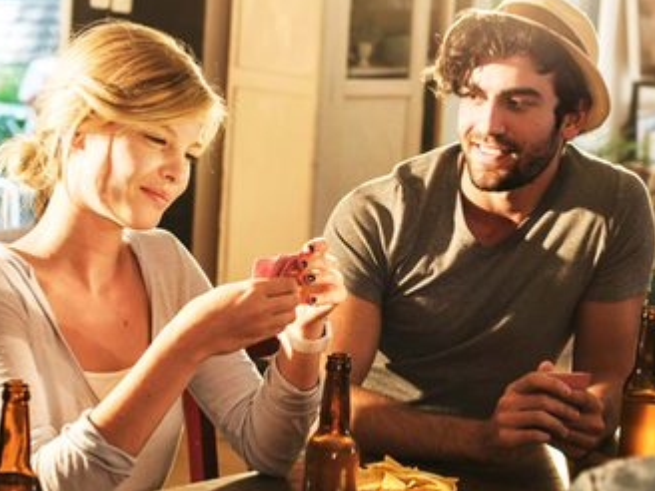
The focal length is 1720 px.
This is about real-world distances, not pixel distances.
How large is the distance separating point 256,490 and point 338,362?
359 millimetres

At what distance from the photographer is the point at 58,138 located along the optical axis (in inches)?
93.6

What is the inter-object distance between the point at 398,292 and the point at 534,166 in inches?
12.0

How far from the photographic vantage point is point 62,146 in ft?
7.77

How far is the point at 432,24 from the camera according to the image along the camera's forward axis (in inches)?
234

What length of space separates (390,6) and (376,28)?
0.09 metres

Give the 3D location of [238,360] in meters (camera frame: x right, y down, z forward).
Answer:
(-0.13, 0.17, 2.52)

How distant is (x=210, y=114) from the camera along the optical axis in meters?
2.38

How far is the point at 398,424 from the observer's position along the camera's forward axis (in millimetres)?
2472

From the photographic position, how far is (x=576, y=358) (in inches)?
111

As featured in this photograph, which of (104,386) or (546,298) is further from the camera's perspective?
(546,298)

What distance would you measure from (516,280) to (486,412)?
22cm

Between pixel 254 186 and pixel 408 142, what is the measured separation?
578 mm

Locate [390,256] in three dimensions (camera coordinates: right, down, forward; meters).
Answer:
(0.10, 0.02, 2.83)

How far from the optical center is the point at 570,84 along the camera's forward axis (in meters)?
2.90

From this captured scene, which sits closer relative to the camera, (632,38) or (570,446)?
(570,446)

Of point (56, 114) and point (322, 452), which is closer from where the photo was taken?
point (322, 452)

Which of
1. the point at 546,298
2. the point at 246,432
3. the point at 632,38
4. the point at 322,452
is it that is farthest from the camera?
the point at 632,38

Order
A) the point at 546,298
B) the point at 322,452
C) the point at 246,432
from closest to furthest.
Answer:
the point at 322,452 → the point at 246,432 → the point at 546,298

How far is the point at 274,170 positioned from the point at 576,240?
2.95 meters

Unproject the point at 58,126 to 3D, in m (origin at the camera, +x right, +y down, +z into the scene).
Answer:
(-0.37, -0.16, 2.37)

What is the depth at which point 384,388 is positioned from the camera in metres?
2.81

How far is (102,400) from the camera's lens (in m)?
2.26
